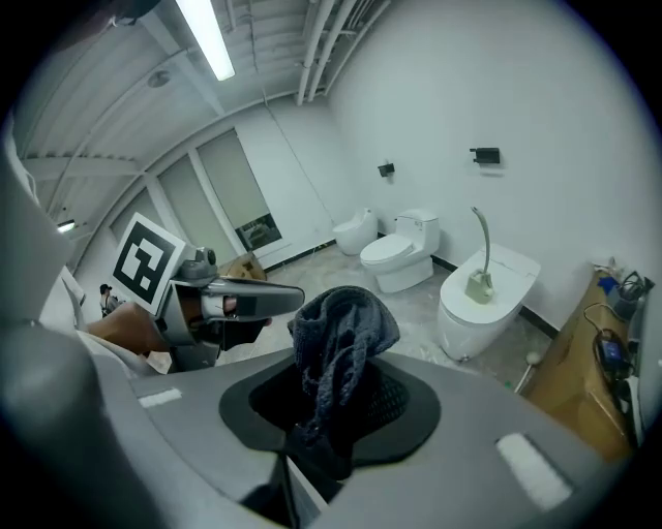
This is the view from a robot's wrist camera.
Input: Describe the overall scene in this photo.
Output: A wide-angle view shows a white-walled room with several white toilets standing on a bare grey floor. A grey gripper with a dark fabric item is in the foreground, and a device with a black-and-white square marker is on the left. A cardboard box with cables and other items on it is on the right, and a long light is on the ceiling.
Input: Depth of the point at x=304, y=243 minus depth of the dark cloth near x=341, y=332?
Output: around 2.79 m
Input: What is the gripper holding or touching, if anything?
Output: A dark knitted cloth
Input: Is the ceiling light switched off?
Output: No, it is lit.
